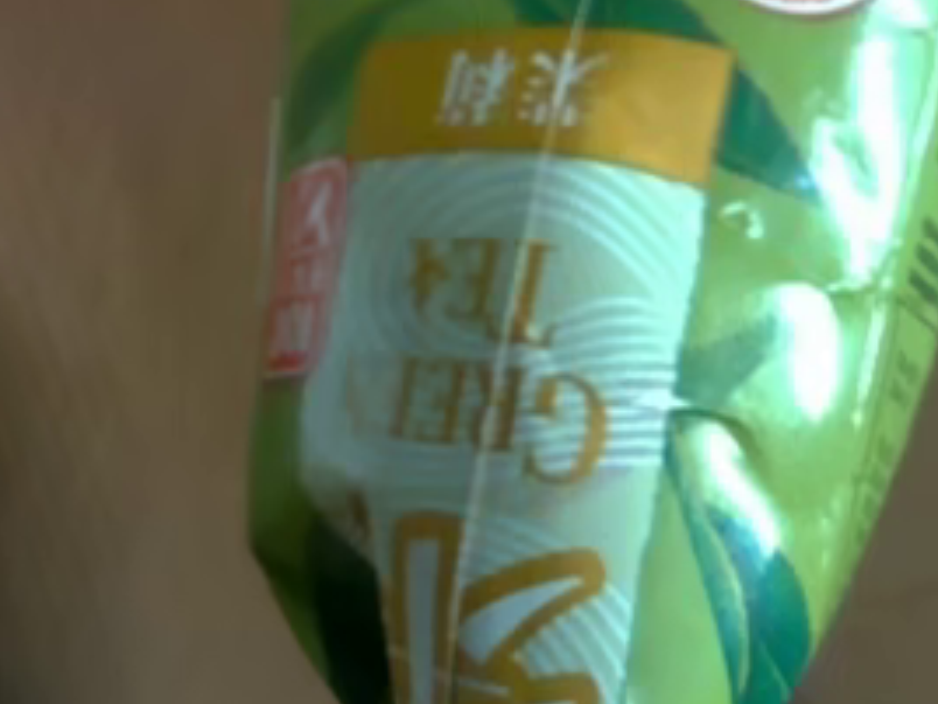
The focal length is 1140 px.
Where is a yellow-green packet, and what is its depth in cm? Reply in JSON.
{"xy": [652, 43], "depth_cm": 7.2}
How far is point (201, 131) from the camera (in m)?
0.242
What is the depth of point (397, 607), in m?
0.074
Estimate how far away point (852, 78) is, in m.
0.074
